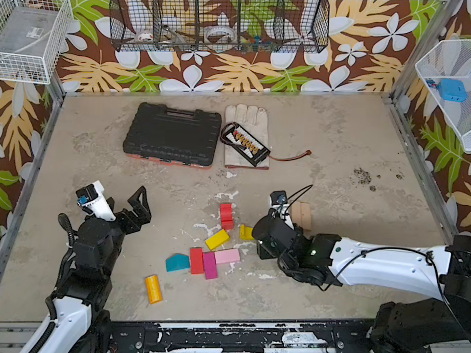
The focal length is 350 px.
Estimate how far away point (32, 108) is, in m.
1.100
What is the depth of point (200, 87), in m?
1.262
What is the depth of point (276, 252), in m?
0.667
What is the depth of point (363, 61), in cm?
115.7
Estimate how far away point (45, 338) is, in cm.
52.0
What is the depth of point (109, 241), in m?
0.656
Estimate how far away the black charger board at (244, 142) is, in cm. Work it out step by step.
Physical size ≈ 16.1 cm
Endpoints: (223, 127), (264, 158)
Apparent size = √((264 - 223)² + (158 - 127)²) = 51 px
Distance = focal length × physical size / apparent size = 350 × 16.1 / 51 = 110.5 cm
